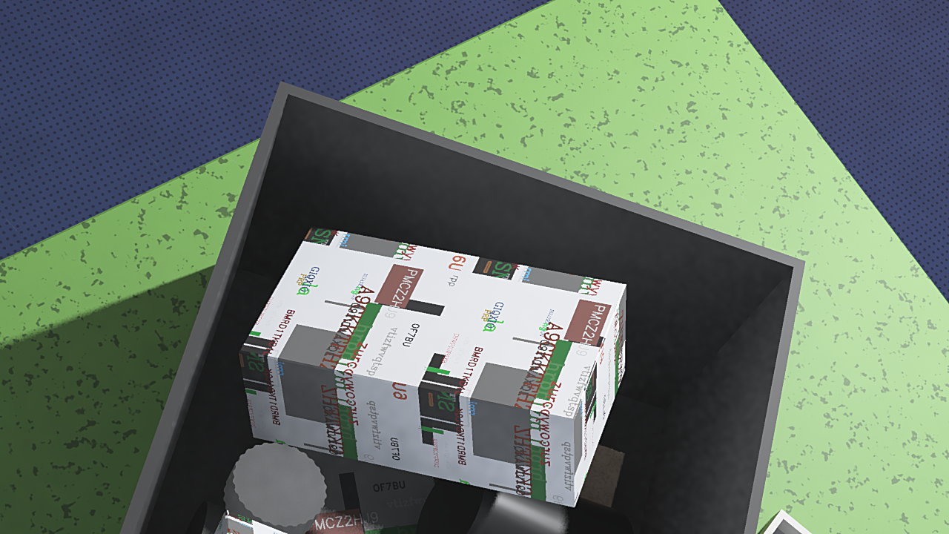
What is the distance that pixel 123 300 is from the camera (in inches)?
46.20

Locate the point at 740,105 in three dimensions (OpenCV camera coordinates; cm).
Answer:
(18.7, -11.4, 134.5)

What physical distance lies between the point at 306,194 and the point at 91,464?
0.206 metres

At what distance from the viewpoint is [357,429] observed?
3.224 ft

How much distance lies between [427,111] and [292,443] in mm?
345

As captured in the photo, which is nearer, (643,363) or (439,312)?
(439,312)

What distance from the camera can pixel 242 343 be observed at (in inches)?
46.32

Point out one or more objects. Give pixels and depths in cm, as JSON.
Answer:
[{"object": "cap", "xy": [276, 488], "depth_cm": 99.2}]

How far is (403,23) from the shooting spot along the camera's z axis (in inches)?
90.70

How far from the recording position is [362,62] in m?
2.266

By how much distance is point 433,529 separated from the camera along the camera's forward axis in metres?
1.080

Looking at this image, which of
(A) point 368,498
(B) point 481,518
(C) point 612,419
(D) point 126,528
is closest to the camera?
(D) point 126,528

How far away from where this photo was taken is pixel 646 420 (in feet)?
3.999

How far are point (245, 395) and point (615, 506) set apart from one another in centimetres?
24.0

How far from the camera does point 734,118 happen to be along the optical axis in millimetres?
1339

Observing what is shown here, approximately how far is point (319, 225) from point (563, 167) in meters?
0.228

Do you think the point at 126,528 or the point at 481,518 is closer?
the point at 126,528

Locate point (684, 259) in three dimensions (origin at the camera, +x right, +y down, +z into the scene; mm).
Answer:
(116, -4, 1056)
